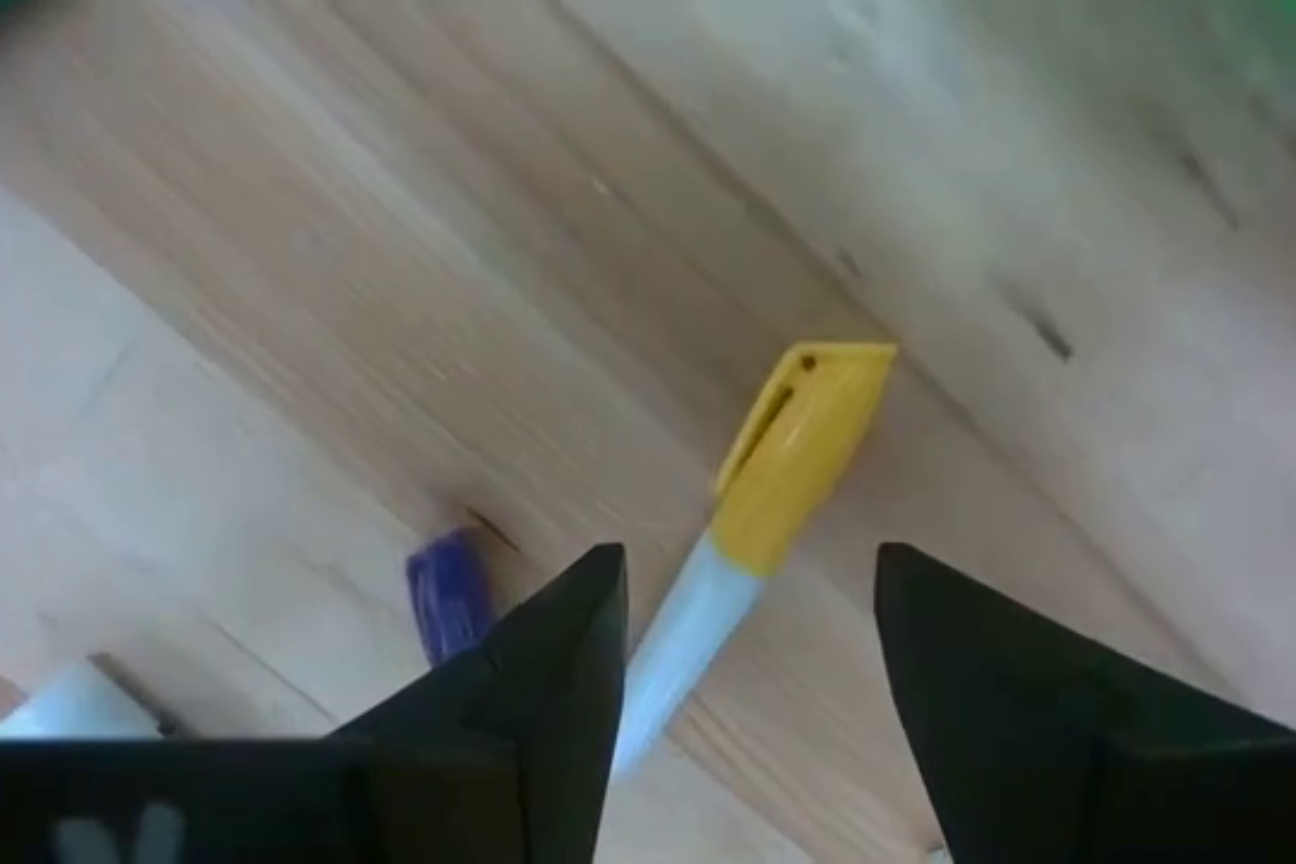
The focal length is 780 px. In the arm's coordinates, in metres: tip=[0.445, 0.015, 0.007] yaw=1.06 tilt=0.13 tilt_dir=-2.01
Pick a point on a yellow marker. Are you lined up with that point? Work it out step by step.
Yellow marker: pixel (814, 406)
Spot straight below the gripper: (753, 545)
Error right in the image ~ 0.007 m
Error up in the image ~ 0.021 m
Image right, in the arm's axes = (cos(yaw), sin(yaw)) = (cos(1.06), sin(1.06)) = (0.489, 0.872)
Image up, in the arm's axes = (-sin(yaw), cos(yaw)) = (-0.872, 0.489)
Move = error right * image right + error up * image up = 0.007 * (0.489, 0.872) + 0.021 * (-0.872, 0.489) = (-0.015, 0.016) m
Target = tip + move = (0.445, 0.015) + (-0.015, 0.016) = (0.430, 0.031) m
Distance to move = sqrt((-0.015)**2 + 0.016**2) = 0.022 m
Lined up (within 0.02 m)? 0.022 >= 0.02, so no
